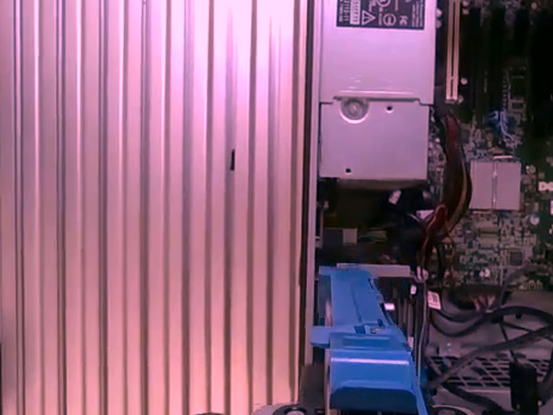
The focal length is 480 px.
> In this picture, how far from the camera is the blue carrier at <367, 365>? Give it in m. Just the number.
0.107
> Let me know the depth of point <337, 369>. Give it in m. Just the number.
0.107
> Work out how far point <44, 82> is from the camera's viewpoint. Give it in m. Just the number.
0.493
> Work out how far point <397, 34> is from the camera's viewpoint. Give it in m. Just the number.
0.283
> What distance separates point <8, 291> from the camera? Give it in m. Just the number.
0.484
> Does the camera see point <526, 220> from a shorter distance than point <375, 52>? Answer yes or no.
no
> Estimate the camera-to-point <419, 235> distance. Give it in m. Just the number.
0.367
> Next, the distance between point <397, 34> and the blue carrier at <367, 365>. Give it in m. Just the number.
0.229
